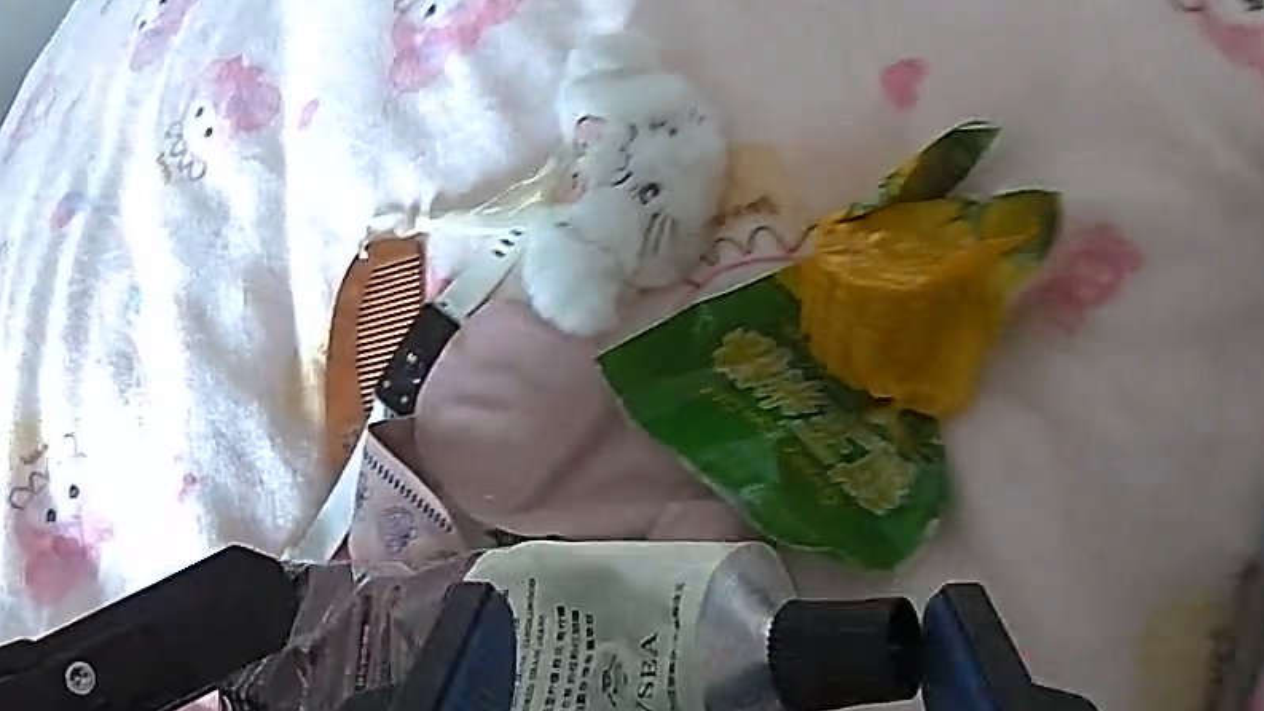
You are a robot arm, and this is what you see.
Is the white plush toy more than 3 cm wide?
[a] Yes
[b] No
a
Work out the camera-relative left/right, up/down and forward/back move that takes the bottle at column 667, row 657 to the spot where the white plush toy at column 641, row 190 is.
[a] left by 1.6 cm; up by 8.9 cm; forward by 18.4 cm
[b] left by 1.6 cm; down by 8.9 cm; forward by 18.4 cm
a
